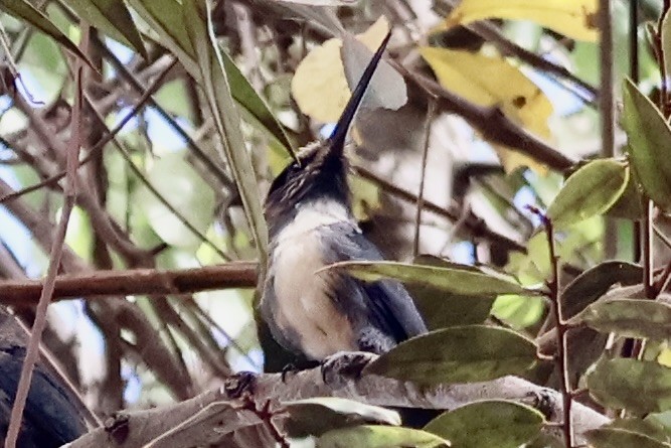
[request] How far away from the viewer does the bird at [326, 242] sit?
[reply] Approximately 70.2 cm.
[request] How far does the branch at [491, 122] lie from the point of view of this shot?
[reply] The depth is 72.7 cm.
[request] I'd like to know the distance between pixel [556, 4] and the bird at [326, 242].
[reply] Approximately 14.8 cm.
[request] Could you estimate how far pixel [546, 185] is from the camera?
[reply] Maybe 83.8 cm.
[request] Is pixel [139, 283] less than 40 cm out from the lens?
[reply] Nope
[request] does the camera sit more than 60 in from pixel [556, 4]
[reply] Nope
